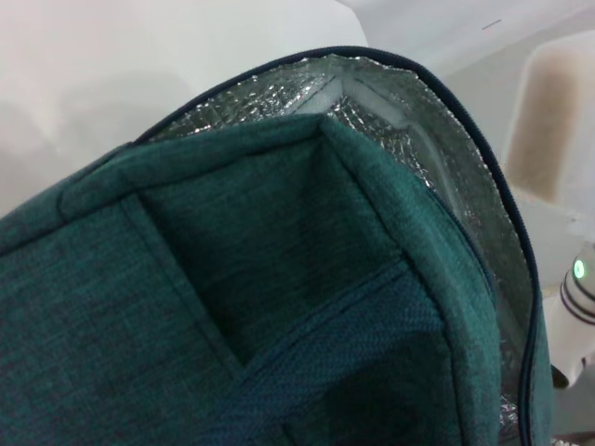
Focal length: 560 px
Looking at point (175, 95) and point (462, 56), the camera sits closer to point (175, 95).
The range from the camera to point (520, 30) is 1.30 m.
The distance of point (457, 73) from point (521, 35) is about 0.18 m.
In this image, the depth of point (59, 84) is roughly 0.34 m.
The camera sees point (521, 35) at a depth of 1.36 m.
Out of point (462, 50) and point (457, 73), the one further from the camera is point (457, 73).
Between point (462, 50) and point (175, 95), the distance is 1.03 m.
